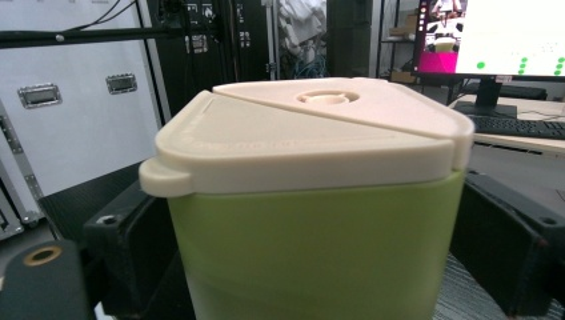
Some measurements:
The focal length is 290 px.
(1) Estimate the distance from the camera to the surface at x=491, y=75.
A. 1105 millimeters
B. 1810 millimeters
Solution: A.
(2) how far the surface at x=491, y=75 from the surface at x=341, y=40
A. 5109 millimeters
B. 2497 millimeters
C. 1221 millimeters
Solution: C.
(3) closest to cam between the surface at x=463, y=111 and the surface at x=341, y=40?
A. the surface at x=341, y=40
B. the surface at x=463, y=111
Solution: B.
